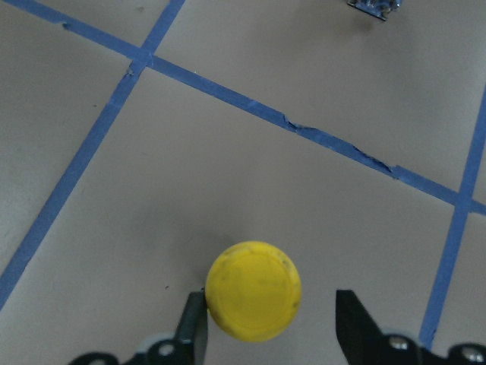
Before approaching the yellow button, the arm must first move 0.3 inches to the left and 0.6 inches up.
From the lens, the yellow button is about 5.7 inches away.
